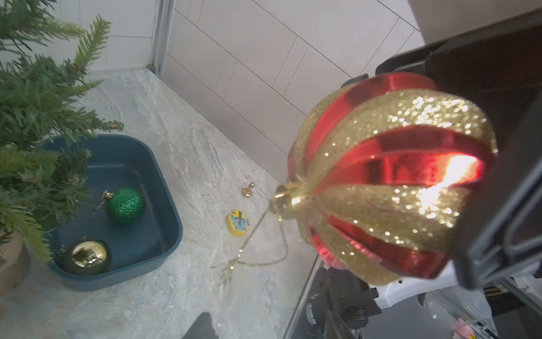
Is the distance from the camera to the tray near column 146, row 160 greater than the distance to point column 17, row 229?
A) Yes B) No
A
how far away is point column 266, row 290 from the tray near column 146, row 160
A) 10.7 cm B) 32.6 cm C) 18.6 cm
B
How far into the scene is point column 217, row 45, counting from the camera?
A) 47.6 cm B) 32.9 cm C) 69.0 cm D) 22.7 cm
C
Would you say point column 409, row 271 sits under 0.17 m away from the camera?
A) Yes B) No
A
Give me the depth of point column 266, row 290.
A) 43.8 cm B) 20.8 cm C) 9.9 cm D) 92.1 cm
A
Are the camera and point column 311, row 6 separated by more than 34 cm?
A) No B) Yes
B
